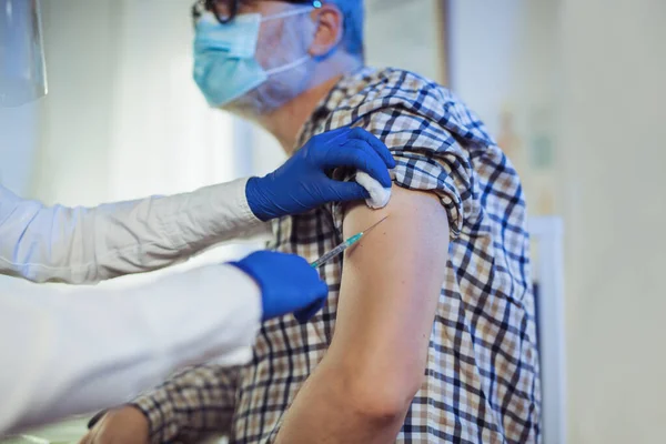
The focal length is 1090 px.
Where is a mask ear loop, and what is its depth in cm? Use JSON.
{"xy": [288, 13], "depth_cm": 142.9}
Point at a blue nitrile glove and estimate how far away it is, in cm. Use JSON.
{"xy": [314, 178], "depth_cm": 118.5}
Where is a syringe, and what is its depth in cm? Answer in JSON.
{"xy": [342, 246], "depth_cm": 116.3}
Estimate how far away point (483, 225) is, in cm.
128.2
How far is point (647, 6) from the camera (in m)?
1.61
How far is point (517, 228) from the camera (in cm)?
134.8
